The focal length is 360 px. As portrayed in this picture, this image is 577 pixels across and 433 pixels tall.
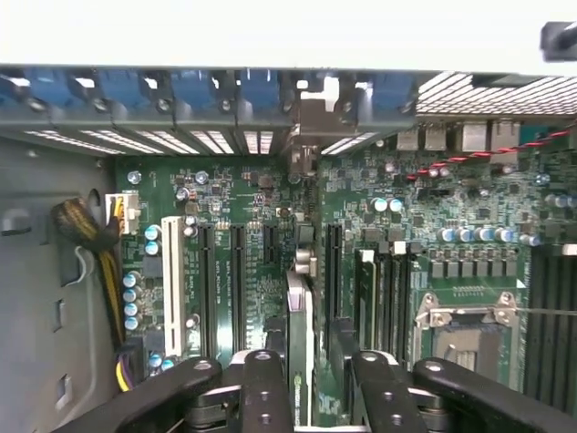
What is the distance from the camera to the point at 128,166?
222mm

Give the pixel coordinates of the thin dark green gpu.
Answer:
(298, 316)

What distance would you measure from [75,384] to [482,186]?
0.269 m

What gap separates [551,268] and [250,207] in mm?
211

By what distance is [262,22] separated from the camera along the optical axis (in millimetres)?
78

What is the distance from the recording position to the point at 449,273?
0.235 m

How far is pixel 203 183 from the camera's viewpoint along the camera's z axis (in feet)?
0.738

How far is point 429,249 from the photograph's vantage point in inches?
9.45

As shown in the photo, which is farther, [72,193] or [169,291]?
[169,291]

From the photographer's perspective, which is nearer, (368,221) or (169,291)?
(169,291)

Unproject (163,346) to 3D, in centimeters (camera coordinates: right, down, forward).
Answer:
(-7.9, 8.3, 22.6)

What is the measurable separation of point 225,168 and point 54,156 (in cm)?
9.3

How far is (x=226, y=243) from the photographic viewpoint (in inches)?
9.02

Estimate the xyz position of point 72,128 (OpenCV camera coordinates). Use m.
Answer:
(-0.074, -0.030, 0.122)

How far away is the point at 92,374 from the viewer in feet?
0.655

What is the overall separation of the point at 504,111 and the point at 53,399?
0.267 metres

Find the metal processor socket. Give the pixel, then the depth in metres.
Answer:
(465, 320), 0.243 metres

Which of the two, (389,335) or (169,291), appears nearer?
(169,291)

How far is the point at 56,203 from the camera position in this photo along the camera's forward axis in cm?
16.6
